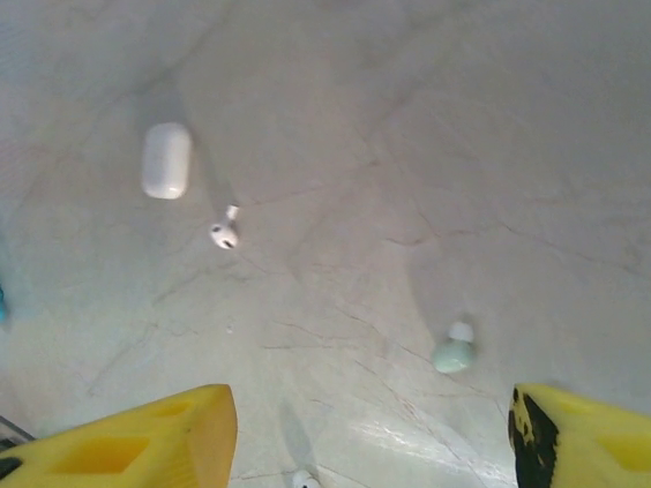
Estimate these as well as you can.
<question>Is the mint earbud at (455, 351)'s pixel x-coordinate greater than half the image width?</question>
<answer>yes</answer>
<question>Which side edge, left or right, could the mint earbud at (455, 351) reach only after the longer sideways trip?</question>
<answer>left</answer>
